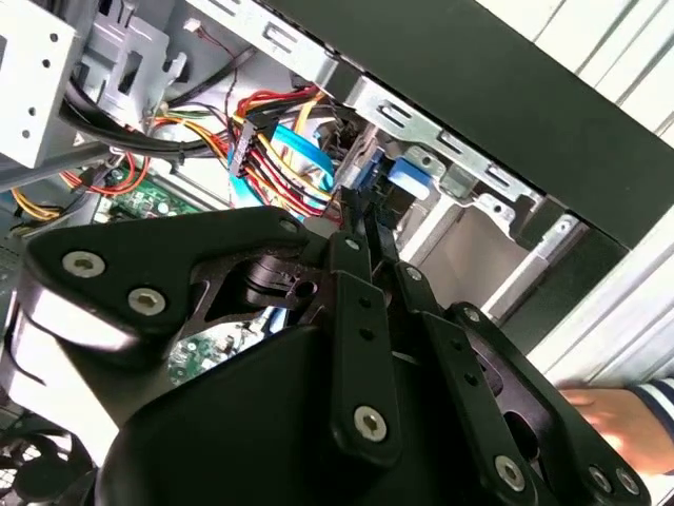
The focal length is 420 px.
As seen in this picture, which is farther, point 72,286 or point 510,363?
point 510,363

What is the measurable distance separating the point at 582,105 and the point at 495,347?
9.2 centimetres

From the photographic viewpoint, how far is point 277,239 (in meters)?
0.105

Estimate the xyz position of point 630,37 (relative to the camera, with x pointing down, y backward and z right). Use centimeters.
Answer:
(-14.4, -27.9, 19.9)

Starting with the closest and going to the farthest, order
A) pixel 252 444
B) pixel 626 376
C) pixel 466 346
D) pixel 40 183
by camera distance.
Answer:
1. pixel 252 444
2. pixel 466 346
3. pixel 40 183
4. pixel 626 376

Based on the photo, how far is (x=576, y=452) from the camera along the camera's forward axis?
8.3cm

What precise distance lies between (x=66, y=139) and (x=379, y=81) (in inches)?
8.02

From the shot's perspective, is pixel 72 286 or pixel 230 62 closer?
pixel 72 286

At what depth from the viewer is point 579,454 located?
8.3 centimetres

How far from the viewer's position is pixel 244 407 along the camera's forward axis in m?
0.065

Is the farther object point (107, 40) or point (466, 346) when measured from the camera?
point (107, 40)

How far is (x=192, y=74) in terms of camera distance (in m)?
0.304

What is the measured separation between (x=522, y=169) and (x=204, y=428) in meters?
0.137

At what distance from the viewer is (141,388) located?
0.068 m

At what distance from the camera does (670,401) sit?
362 millimetres

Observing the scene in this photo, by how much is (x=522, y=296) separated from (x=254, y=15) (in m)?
0.147

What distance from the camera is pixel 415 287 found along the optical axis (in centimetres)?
12.1

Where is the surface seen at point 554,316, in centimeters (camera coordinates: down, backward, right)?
(2.7, -17.0, 9.0)

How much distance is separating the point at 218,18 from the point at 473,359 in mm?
135

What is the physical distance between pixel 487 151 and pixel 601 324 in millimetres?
298

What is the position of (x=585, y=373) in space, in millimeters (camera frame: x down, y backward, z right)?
(115, -386, 234)

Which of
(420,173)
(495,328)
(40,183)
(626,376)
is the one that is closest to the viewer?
(495,328)

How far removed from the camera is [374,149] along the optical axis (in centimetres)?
18.0
